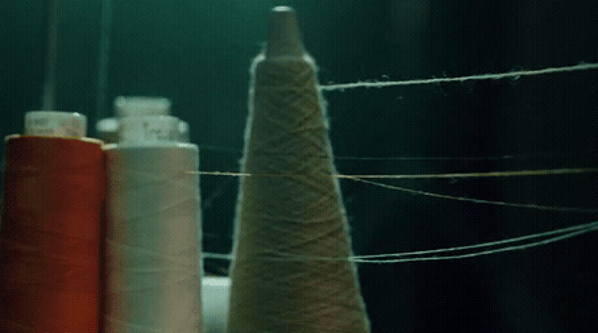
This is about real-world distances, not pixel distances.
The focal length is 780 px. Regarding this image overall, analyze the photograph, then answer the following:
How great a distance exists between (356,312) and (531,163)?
0.47ft

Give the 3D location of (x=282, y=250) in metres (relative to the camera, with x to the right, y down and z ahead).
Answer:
(-0.01, 0.05, 0.49)

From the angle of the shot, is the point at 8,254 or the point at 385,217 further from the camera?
the point at 385,217

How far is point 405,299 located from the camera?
0.58 m

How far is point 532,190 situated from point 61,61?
1.36ft

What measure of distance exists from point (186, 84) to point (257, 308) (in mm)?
206

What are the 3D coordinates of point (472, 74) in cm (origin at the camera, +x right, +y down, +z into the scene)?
(10, -6, 48)

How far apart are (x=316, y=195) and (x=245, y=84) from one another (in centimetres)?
11

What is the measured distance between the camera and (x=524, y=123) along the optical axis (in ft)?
1.65

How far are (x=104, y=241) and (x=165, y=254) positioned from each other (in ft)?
0.14

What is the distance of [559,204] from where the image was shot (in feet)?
1.63

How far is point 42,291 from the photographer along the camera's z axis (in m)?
0.45

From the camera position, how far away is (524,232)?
0.49 m

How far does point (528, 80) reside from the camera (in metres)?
0.49

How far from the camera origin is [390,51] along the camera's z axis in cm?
51

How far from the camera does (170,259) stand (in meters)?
0.47

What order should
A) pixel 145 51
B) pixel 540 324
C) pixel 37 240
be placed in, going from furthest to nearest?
pixel 145 51 → pixel 540 324 → pixel 37 240

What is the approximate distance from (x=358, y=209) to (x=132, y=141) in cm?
16

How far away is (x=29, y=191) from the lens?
0.46 m

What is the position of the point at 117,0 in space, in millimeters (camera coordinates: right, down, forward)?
(-147, -135, 636)

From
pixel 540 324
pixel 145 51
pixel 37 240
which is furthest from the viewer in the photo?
pixel 145 51

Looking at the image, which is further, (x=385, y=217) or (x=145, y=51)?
(x=145, y=51)

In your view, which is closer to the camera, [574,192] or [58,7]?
[574,192]
